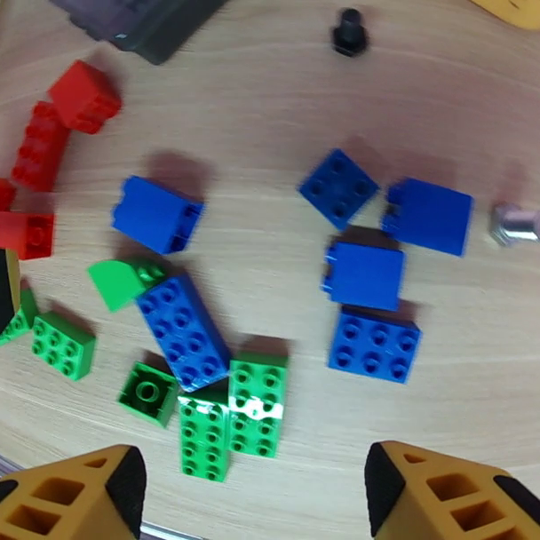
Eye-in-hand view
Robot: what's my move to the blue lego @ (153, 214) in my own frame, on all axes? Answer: Left: 54 mm, then up: 27 mm, then forward: 132 mm.
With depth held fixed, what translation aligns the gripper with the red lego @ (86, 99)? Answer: Left: 104 mm, then up: 95 mm.
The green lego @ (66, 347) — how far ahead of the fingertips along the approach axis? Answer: 131 mm.
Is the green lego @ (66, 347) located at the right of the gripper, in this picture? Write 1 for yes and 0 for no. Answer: 0
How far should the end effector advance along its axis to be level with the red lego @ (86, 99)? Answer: 167 mm.
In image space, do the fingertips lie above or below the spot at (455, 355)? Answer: Below.
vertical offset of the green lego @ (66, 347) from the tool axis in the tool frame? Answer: Down: 66 mm.
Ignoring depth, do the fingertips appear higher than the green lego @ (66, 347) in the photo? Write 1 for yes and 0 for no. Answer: 0.
